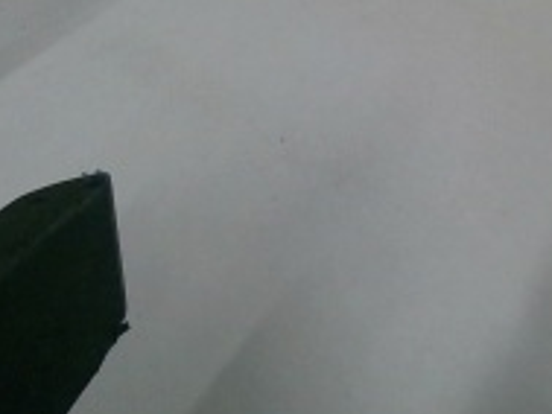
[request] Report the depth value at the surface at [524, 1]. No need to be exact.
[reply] 187 millimetres
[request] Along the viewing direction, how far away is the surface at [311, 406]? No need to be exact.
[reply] 122 millimetres
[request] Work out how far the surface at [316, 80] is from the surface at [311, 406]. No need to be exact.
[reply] 85 millimetres
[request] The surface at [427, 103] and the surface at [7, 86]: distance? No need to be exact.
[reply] 106 millimetres
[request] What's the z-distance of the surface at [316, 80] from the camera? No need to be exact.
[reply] 168 millimetres
